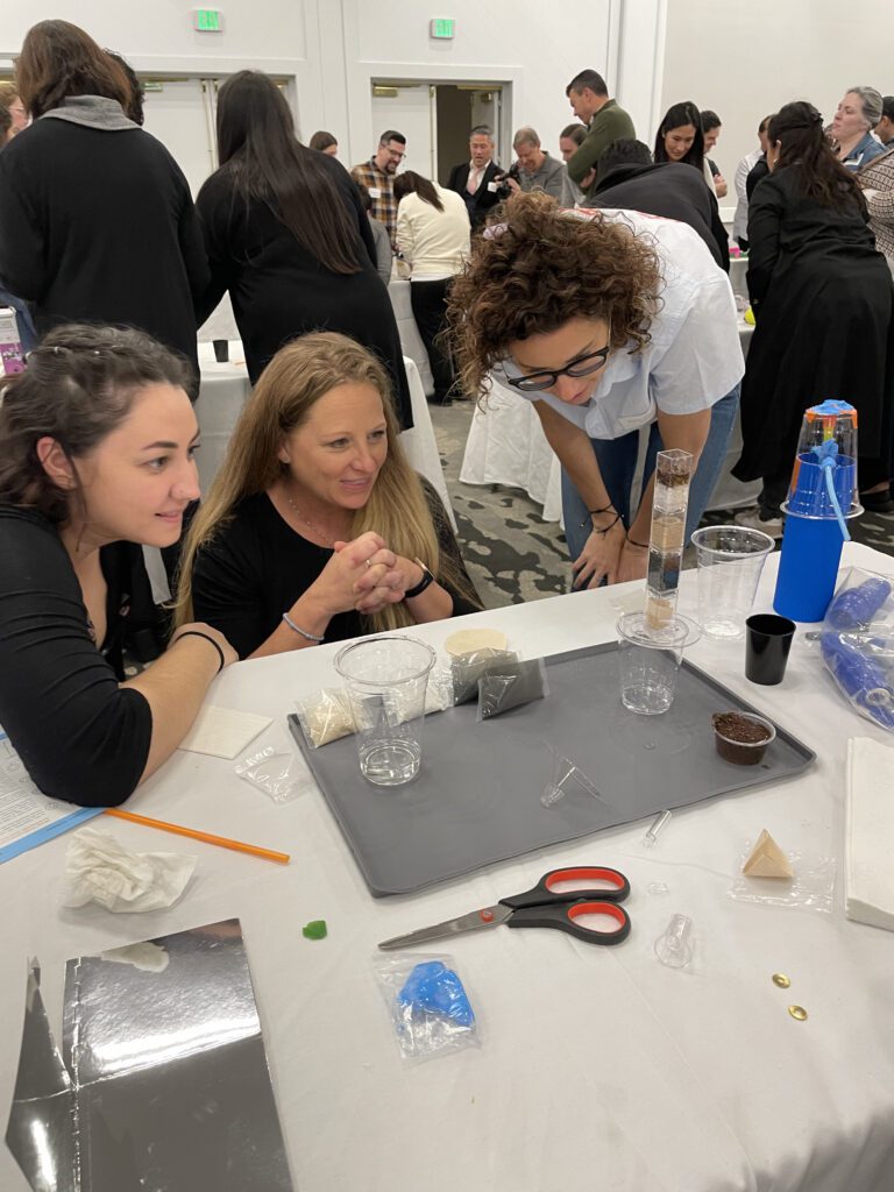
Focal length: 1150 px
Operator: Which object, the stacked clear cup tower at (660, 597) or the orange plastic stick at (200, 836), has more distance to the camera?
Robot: the stacked clear cup tower
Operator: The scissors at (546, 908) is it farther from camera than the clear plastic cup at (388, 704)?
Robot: nope
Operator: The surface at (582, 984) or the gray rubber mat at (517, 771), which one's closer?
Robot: the surface at (582, 984)
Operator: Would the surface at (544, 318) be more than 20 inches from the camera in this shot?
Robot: yep
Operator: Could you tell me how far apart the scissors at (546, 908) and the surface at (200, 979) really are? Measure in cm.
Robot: 24.2 centimeters
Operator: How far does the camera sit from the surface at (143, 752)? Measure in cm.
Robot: 94.2 centimeters
